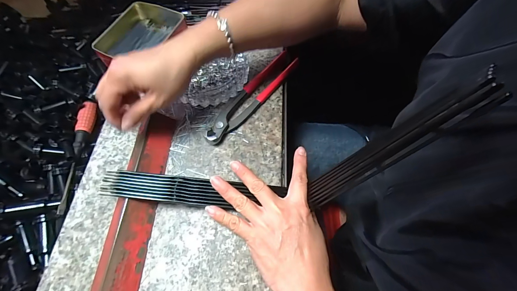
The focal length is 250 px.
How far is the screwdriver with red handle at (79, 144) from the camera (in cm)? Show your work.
Opposite edges: (89, 100), (64, 214)
Actual span parallel to the image plane ~ 15.8 cm
Span in the image = sqrt((89 - 64)**2 + (214 - 100)**2) = 117 px
Depth = focal length * actual span / span in the image = 250 * 15.8 / 117 = 33.8 cm
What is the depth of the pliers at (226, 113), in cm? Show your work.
Opposite edges: (295, 58), (210, 143)
Actual span parallel to the image plane ~ 18.1 cm
Span in the image = sqrt((295 - 210)**2 + (143 - 58)**2) = 120 px
Depth = focal length * actual span / span in the image = 250 * 18.1 / 120 = 37.7 cm
